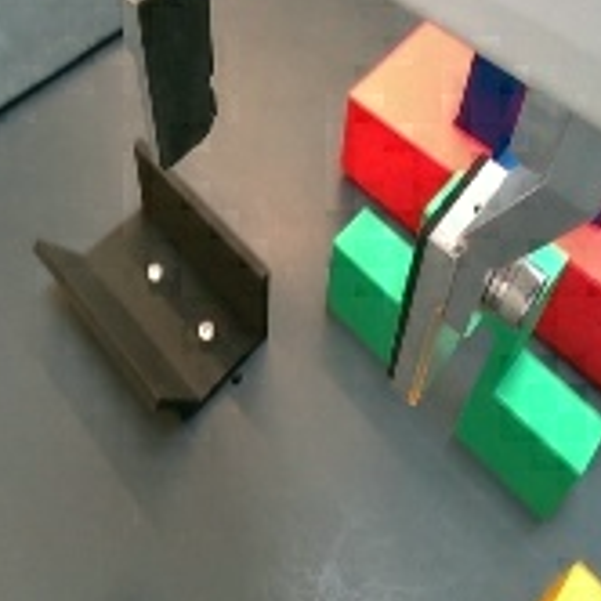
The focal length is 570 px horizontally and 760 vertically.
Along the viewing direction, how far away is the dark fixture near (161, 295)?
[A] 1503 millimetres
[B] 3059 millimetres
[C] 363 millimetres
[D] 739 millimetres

C

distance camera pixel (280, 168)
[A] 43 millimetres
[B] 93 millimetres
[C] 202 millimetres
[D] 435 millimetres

D

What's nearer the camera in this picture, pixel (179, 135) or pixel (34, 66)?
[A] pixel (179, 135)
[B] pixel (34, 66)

A

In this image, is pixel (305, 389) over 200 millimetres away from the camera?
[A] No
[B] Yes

B

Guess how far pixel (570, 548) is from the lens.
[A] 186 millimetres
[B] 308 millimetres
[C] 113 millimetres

B

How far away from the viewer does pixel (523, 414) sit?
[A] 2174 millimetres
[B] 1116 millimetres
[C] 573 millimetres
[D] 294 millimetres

D

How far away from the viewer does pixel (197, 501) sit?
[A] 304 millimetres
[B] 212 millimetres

A

